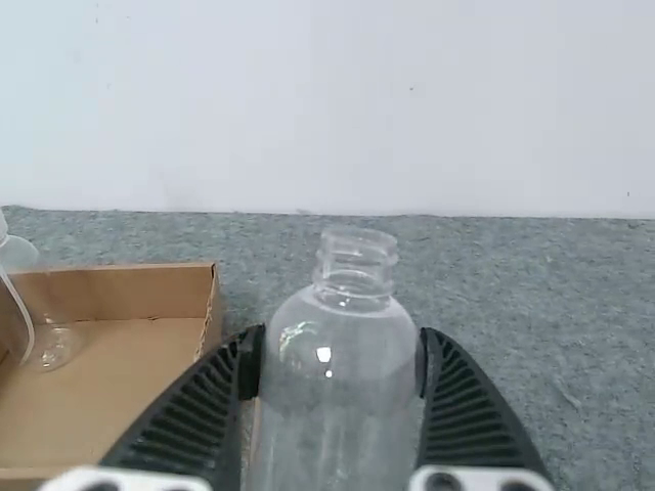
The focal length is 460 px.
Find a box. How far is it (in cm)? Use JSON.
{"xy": [146, 321], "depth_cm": 35.7}
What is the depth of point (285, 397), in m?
0.118
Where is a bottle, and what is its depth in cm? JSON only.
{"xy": [338, 419], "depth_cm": 11.7}
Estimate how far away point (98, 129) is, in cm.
43.7
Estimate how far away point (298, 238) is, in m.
0.451
